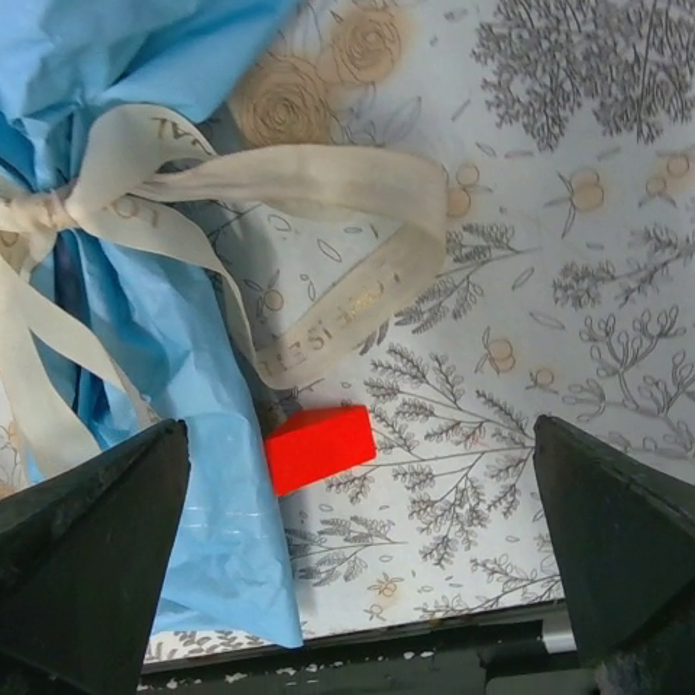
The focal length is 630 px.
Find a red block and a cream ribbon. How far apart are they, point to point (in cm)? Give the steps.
Red block: at (319, 448), depth: about 26.7 cm
Cream ribbon: at (34, 217), depth: about 20.1 cm
Difference in the image plane: about 12.1 cm
Depth difference = 26.7 - 20.1 = 6.6 cm
Distance = sqrt(difference in the image plane^2 + depth difference^2) = sqrt(12.1^2 + 6.6^2) = 13.8 cm
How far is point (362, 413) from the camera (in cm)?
27.5
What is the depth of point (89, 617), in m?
0.10
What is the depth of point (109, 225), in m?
0.21
